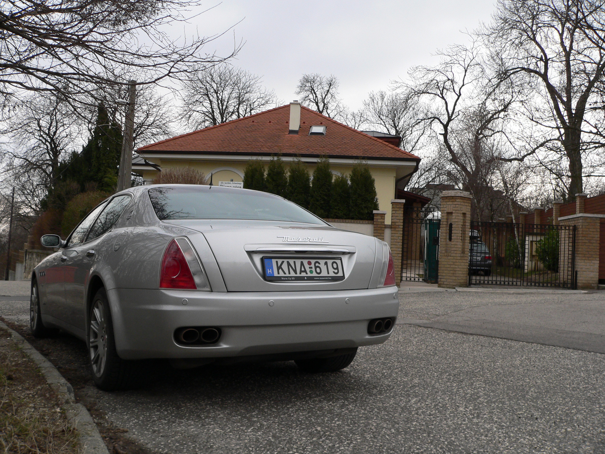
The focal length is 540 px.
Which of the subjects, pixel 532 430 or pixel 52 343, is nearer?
pixel 532 430

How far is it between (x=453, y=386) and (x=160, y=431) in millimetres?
2210

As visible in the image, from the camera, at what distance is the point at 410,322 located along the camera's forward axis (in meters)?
7.64

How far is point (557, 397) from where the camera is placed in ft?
12.6

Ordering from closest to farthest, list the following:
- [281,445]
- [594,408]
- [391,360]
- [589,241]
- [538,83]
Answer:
1. [281,445]
2. [594,408]
3. [391,360]
4. [589,241]
5. [538,83]

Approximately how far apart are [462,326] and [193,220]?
192 inches

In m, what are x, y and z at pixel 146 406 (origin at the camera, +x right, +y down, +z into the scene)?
(-0.96, 1.11, 3.35)

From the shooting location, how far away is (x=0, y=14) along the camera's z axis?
461 centimetres

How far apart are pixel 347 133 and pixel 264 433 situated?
2272 centimetres

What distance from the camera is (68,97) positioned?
17.9 ft

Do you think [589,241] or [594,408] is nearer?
[594,408]

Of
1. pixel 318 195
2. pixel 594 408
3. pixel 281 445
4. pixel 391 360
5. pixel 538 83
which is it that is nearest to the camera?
pixel 281 445

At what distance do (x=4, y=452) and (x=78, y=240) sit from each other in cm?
271

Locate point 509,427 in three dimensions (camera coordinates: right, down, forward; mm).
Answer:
(1201, 1166, 3150)

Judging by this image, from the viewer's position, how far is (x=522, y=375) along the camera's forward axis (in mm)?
4523

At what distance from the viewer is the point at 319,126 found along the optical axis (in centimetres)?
2538

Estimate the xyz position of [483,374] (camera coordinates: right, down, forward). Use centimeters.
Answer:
(150, 123, 451)

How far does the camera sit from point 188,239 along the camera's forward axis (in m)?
3.20

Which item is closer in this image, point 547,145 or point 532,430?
point 532,430

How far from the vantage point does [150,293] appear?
313 centimetres

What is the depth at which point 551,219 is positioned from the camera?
24.0 m

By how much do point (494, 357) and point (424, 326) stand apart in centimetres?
209

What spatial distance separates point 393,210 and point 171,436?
12845 millimetres
